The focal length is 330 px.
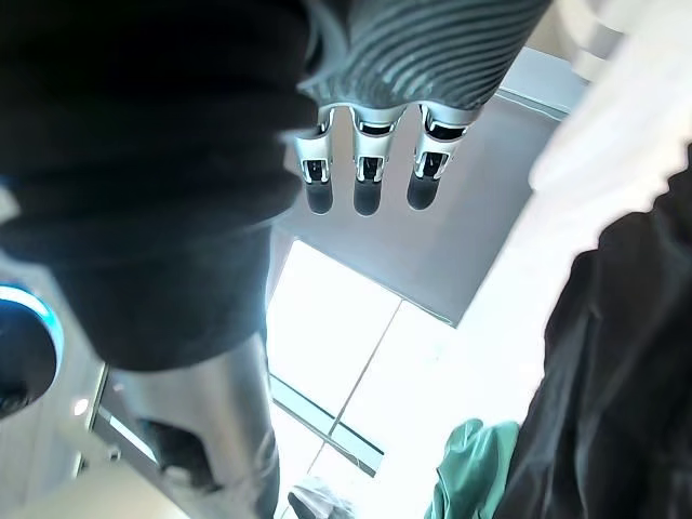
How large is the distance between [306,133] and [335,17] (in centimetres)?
7.5

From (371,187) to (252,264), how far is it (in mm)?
129

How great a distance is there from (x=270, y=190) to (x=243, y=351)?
34 mm

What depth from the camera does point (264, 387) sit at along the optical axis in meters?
0.079

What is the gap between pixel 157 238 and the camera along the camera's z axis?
0.175 feet

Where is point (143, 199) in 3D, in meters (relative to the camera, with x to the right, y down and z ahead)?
(-0.031, -0.012, 0.052)

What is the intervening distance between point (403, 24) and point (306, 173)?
10.1 centimetres

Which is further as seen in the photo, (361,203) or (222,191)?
(361,203)

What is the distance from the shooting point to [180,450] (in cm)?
7.3

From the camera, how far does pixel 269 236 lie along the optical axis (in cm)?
6.7

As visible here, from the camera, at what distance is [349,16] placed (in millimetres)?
61

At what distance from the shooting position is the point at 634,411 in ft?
0.740

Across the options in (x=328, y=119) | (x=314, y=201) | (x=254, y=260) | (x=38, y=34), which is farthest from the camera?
(x=314, y=201)

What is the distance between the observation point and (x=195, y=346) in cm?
6.4

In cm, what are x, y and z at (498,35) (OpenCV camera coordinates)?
(3.5, -5.2, 7.1)

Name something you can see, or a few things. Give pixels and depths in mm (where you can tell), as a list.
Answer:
- black garment (626, 368): 240 mm
- green cloth (469, 464)

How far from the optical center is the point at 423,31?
0.067 m

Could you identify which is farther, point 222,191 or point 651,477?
point 651,477
